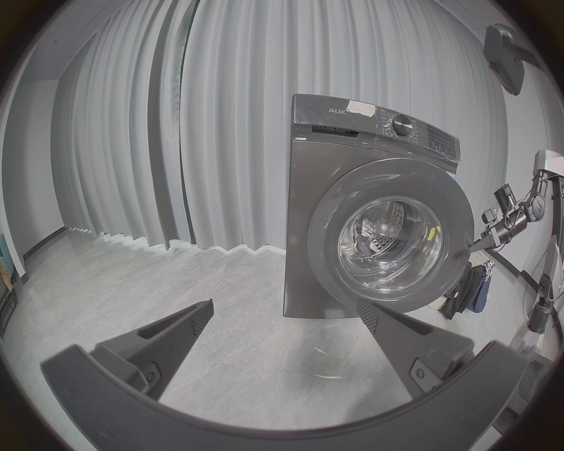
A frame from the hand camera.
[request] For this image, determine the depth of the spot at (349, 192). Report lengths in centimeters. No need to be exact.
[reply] 37cm
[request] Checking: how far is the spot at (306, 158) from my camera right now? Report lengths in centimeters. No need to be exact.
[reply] 37cm
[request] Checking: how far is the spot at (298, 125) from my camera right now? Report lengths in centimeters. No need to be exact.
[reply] 33cm
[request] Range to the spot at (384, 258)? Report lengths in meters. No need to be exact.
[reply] 0.51m
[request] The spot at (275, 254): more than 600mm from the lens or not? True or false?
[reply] true
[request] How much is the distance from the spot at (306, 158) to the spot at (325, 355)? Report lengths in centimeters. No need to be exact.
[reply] 71cm
